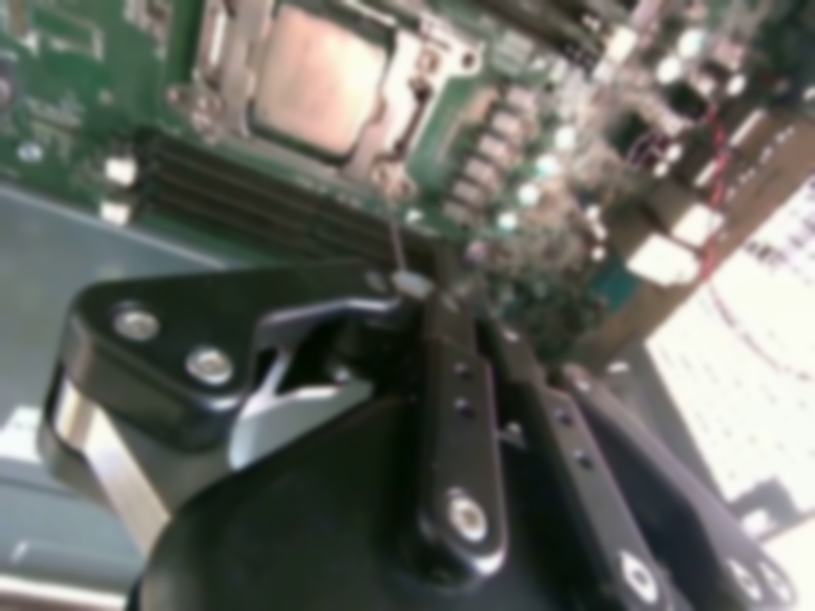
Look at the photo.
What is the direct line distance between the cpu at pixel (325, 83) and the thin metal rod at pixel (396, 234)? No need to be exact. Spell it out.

Sixty-nine millimetres

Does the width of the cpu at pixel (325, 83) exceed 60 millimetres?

Nope

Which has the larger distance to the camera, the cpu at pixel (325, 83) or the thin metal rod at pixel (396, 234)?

The thin metal rod

